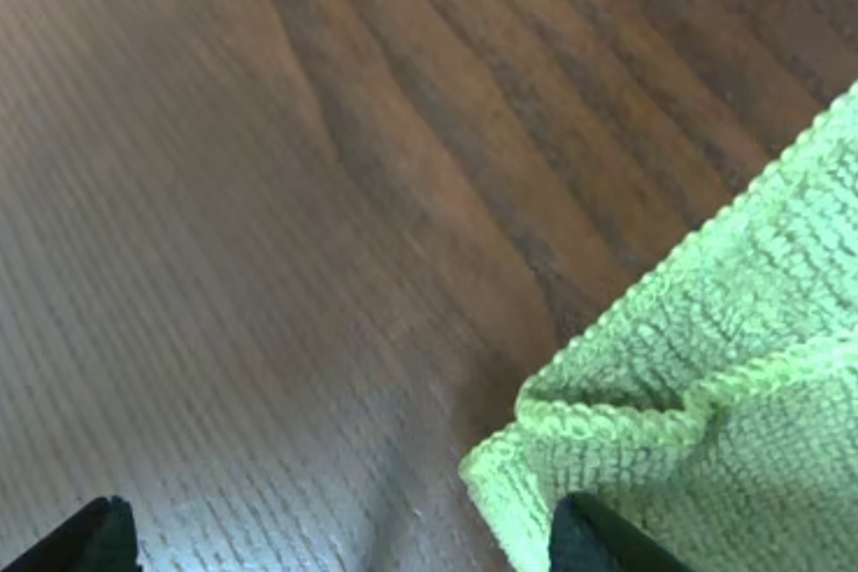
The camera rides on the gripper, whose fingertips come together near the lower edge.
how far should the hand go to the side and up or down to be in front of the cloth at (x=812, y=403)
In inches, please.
2.5 right, 0.6 up

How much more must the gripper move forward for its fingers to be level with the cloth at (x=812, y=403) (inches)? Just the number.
0.5

